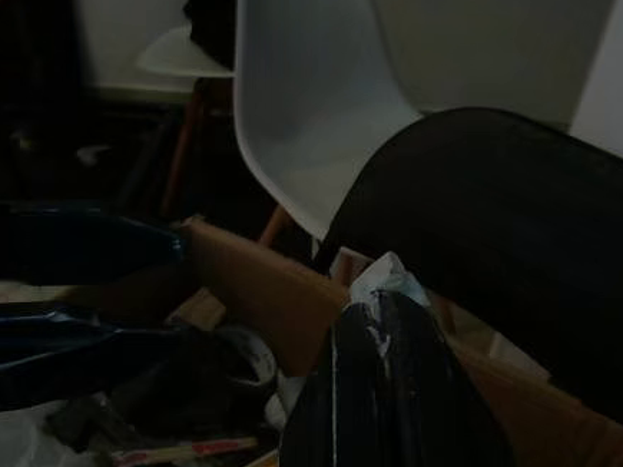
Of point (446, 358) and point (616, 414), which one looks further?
point (616, 414)

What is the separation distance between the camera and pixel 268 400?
44.5cm

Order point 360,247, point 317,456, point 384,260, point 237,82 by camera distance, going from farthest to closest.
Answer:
point 237,82
point 360,247
point 384,260
point 317,456

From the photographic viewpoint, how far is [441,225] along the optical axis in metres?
0.50

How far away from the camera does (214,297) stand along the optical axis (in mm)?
556

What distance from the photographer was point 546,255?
1.462 feet

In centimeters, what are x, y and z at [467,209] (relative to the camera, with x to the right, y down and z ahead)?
(13.1, -2.0, 48.7)

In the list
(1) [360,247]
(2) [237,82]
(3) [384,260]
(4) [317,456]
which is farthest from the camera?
(2) [237,82]

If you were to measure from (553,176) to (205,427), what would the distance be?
32.1cm

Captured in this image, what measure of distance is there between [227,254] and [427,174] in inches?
7.55

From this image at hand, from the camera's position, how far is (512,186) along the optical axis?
18.41 inches

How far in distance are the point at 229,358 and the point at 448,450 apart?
469 mm

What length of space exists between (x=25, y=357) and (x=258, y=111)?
34.16 inches

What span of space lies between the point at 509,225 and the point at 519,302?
62 mm

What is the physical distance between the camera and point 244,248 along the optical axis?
517 mm

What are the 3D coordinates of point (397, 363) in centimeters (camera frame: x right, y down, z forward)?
(1.2, 1.8, 8.1)

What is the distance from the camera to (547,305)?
1.459 ft

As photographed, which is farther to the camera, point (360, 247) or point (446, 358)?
point (360, 247)

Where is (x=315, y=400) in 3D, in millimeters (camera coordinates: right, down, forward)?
(1, 22, 77)

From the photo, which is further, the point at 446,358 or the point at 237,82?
the point at 237,82

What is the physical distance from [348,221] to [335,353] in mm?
472

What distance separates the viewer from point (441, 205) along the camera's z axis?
501mm

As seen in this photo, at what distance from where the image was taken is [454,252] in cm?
49.4
